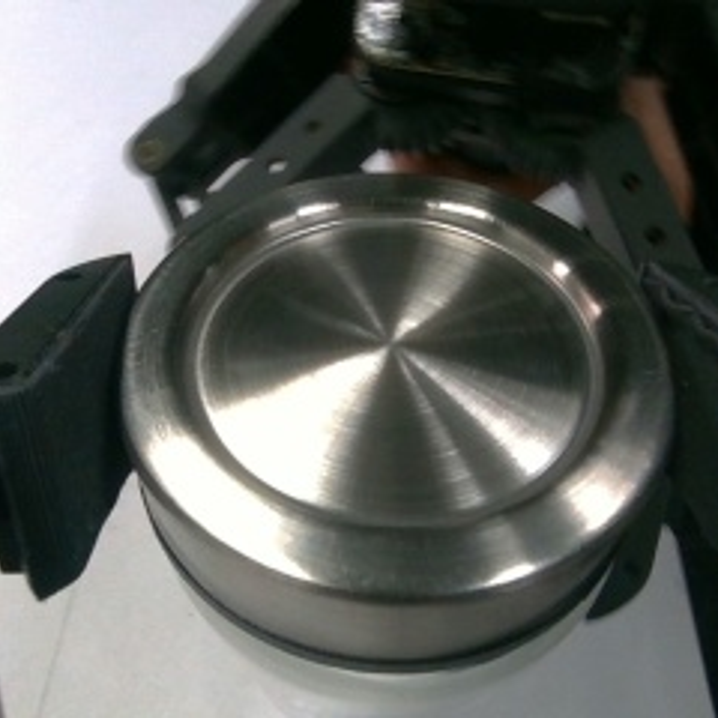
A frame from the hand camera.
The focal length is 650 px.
- the depth at the round steel lid?
- 3.3 in
- Is the round steel lid's width under 4.6 in? (yes/no)
- Yes
